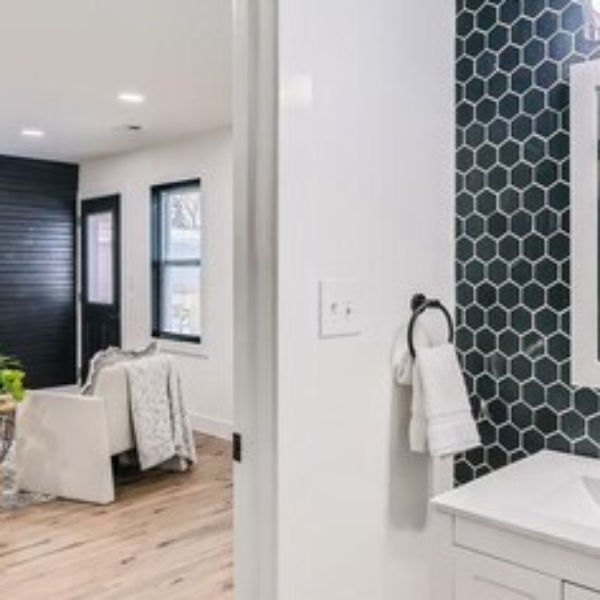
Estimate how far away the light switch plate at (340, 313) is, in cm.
157.5
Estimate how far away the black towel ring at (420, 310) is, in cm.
180.0
